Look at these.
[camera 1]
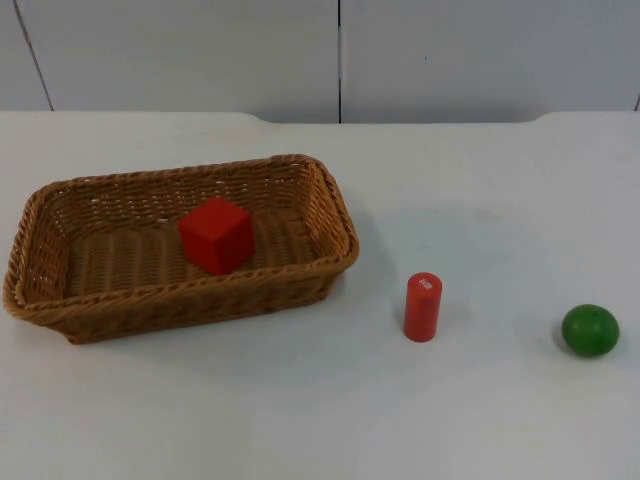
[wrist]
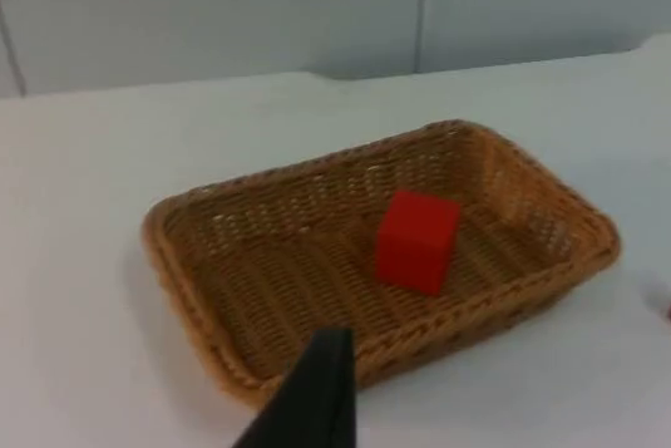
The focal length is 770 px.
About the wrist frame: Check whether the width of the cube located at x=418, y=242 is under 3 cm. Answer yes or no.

No.

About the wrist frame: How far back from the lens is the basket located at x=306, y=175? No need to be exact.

It's about 58 cm away.

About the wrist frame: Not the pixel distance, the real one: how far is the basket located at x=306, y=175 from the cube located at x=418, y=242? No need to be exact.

roughly 11 cm

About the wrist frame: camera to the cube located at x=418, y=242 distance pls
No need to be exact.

Roughly 52 cm from the viewpoint.

